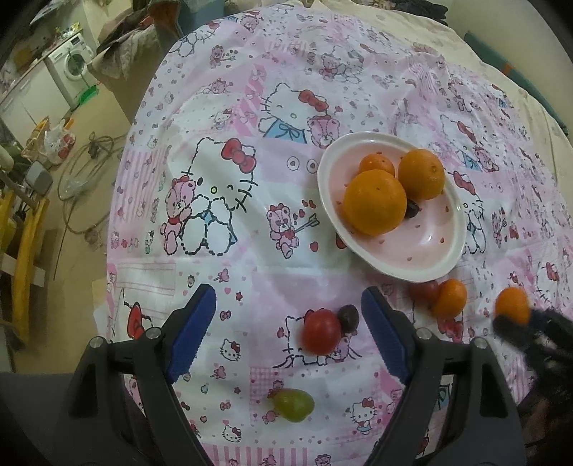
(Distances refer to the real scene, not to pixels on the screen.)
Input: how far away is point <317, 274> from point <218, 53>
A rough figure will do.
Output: About 40 centimeters.
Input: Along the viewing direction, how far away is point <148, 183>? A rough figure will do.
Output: About 24 centimeters.
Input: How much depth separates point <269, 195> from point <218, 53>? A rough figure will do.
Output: About 8 centimeters.
